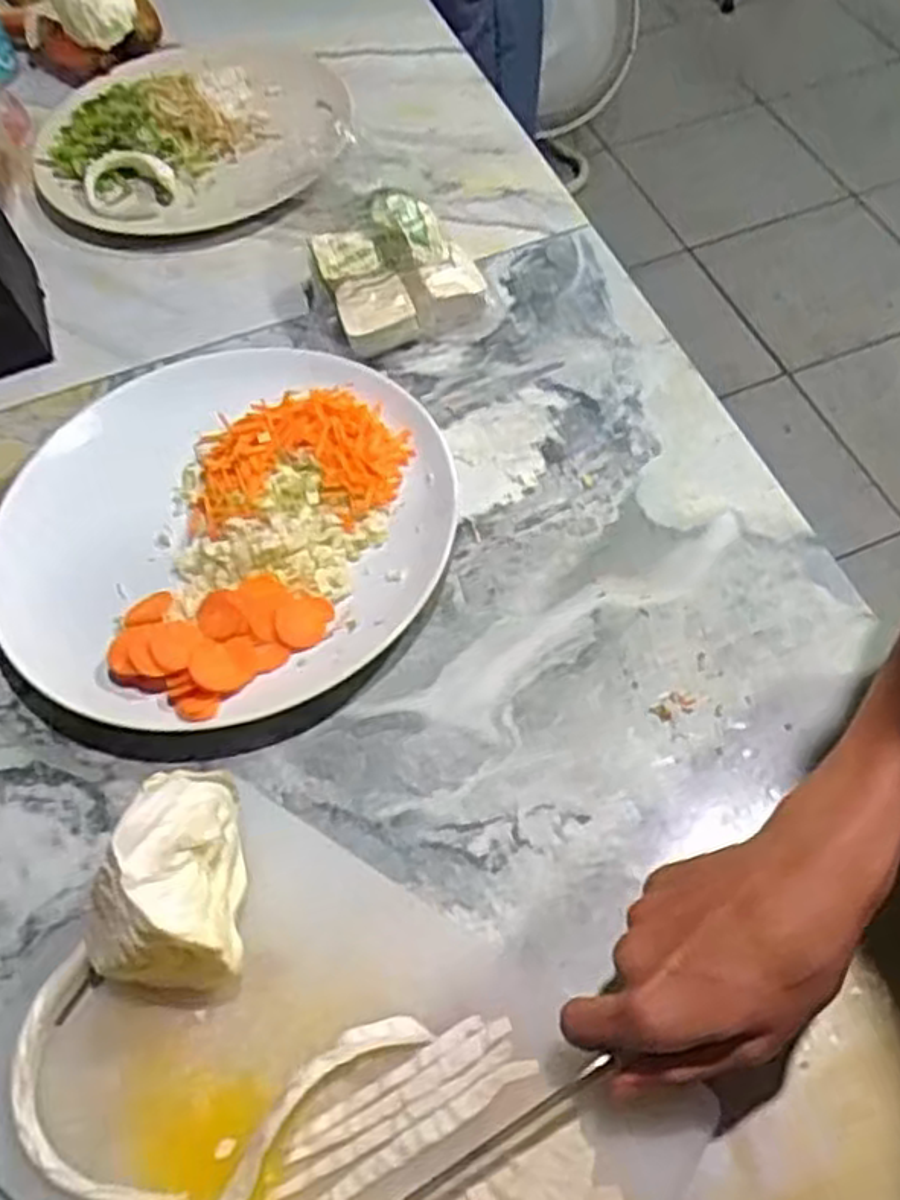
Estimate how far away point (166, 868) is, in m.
0.42
